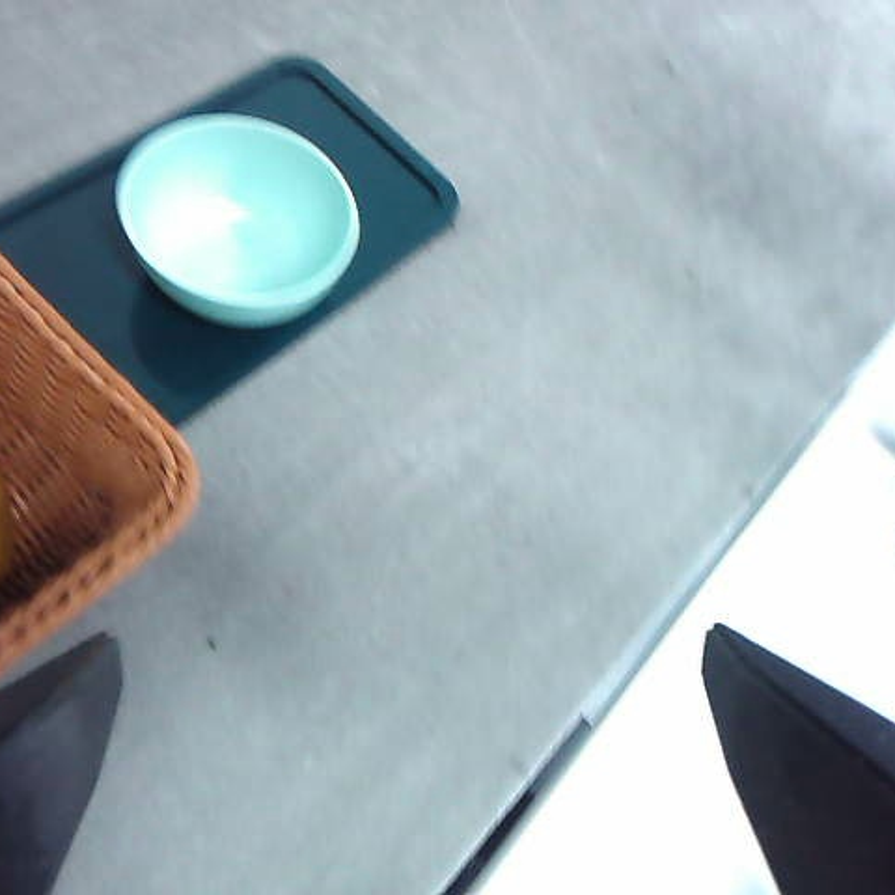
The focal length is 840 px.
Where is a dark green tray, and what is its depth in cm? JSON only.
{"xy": [58, 232], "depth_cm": 47.5}
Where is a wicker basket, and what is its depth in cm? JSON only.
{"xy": [99, 474], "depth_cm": 40.0}
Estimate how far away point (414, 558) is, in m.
0.443
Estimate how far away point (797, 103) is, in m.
0.678
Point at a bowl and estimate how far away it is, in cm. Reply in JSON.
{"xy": [237, 213], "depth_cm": 49.8}
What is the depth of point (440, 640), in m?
0.427
